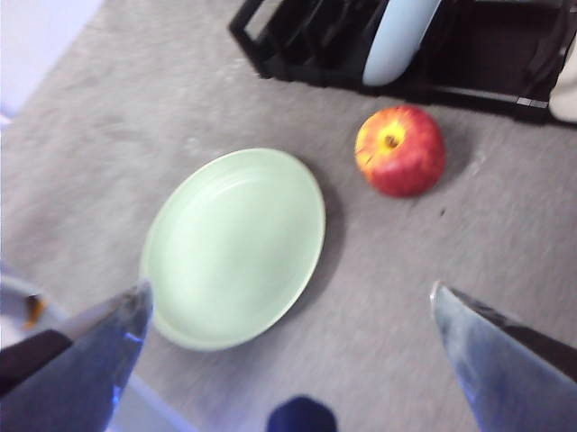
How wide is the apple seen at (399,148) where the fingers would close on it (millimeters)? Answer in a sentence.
The span of the apple seen at (399,148) from edge to edge is 69 millimeters.

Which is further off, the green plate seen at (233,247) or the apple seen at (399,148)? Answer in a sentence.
Of the green plate seen at (233,247) and the apple seen at (399,148), the more remote from the camera is the green plate.

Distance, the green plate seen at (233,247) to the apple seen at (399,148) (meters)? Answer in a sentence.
Between the green plate seen at (233,247) and the apple seen at (399,148), the distance is 0.196 meters.

